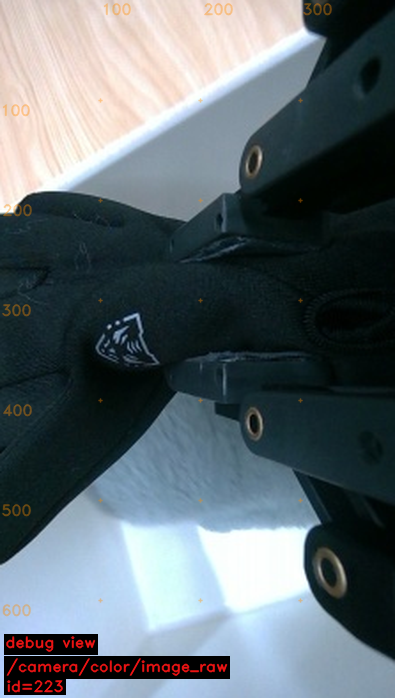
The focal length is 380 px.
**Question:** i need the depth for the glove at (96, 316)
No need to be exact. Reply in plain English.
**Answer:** I'd estimate 0.10 meters.

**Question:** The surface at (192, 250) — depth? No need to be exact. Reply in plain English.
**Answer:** 0.09 meters from the camera.

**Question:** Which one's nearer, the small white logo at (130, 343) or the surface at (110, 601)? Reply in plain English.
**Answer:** The small white logo at (130, 343) sits closer.

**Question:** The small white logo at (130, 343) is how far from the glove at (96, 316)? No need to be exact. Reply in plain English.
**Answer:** It's about 0.01 meters.

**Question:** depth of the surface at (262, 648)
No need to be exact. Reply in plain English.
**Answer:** About 0.21 meters.

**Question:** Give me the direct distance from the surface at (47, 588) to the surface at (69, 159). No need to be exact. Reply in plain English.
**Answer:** About 0.33 meters apart.

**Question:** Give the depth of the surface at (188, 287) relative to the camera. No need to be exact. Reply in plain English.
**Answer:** About 0.09 meters from the camera.

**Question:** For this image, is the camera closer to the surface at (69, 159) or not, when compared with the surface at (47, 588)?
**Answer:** no

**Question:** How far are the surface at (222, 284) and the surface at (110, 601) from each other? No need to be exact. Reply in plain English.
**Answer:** approx 0.24 meters

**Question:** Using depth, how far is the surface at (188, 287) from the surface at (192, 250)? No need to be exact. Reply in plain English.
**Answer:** Roughly 0.01 meters.

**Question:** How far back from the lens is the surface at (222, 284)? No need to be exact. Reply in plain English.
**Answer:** About 0.09 meters.

